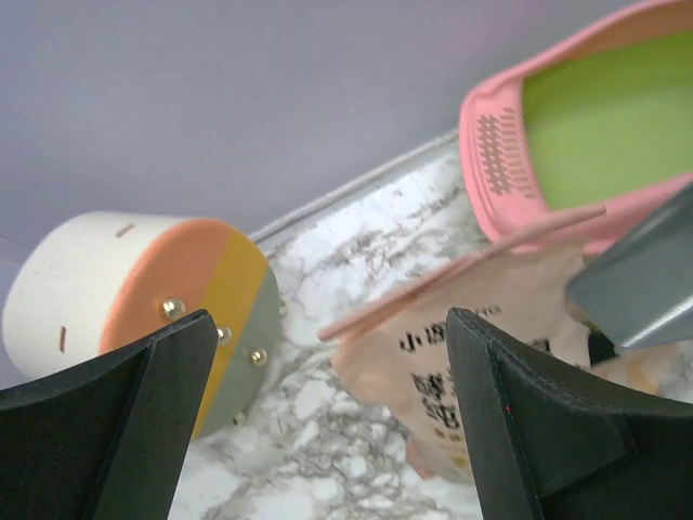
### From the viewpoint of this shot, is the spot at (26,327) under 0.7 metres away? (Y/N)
Y.

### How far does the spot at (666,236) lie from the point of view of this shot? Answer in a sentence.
The spot at (666,236) lies at roughly 0.225 metres from the camera.

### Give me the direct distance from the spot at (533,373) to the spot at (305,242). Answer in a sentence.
The distance from the spot at (533,373) to the spot at (305,242) is 0.572 metres.

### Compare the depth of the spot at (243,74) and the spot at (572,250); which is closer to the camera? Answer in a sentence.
Of the spot at (243,74) and the spot at (572,250), nearest the camera position is the spot at (572,250).

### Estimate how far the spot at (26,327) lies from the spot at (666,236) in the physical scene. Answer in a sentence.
The spot at (666,236) and the spot at (26,327) are 0.520 metres apart.

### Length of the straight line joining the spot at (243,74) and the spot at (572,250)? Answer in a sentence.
A string stretched from the spot at (243,74) to the spot at (572,250) would measure 0.402 metres.

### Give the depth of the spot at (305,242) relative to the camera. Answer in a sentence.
The spot at (305,242) sits 0.647 metres from the camera.

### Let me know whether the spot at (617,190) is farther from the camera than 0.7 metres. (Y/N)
N.

